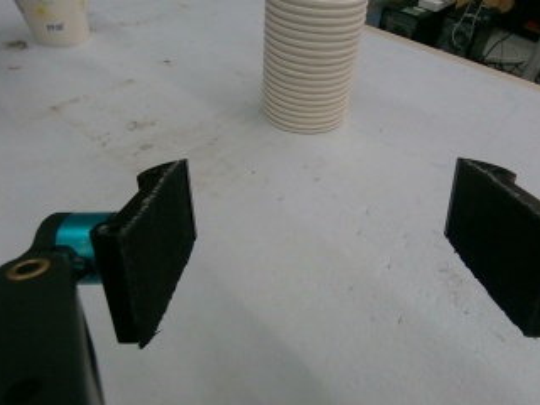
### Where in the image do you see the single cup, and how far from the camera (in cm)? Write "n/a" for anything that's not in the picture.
[56, 19], 37.1 cm

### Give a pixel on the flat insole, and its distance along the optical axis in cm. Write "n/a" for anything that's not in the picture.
n/a

